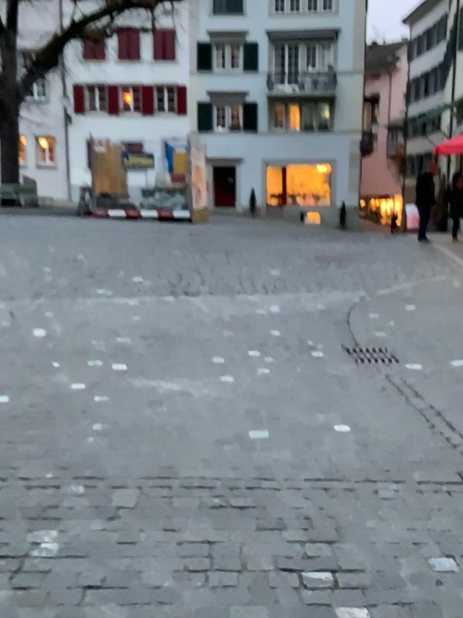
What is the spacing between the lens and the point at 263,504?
10.2 ft

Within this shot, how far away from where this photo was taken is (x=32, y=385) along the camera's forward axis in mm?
4541

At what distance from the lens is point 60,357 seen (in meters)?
4.98

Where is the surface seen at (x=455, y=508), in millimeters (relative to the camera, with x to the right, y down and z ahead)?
(948, 842, 3094)

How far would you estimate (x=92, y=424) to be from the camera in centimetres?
411

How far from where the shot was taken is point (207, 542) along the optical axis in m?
2.74

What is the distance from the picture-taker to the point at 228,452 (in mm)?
3757

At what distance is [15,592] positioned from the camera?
2374mm

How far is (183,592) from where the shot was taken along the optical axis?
2.39 m

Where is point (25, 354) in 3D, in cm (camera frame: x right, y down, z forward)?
(-137, 30, 497)

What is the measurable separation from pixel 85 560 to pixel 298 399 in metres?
2.18

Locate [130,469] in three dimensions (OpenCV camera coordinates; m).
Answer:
(-0.47, 0.75, 3.49)

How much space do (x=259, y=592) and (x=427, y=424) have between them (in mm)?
2091

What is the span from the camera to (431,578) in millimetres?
2511
